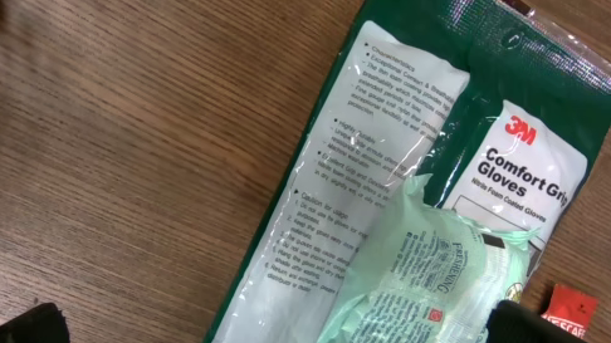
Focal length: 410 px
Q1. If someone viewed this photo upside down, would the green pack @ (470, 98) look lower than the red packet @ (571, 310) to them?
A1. yes

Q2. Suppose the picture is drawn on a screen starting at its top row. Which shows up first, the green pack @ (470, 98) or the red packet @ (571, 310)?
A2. the green pack

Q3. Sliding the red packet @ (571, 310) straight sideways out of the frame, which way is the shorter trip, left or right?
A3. right

